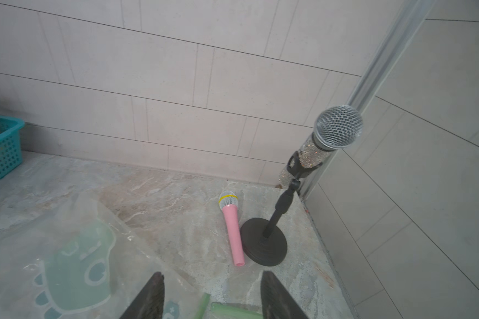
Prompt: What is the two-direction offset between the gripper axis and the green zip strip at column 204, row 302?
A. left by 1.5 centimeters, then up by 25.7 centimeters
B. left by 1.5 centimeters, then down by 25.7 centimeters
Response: B

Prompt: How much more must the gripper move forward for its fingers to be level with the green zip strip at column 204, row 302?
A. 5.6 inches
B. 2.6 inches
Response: A

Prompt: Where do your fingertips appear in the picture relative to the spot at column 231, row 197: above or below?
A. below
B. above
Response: A

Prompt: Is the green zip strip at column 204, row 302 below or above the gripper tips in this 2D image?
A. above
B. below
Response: B

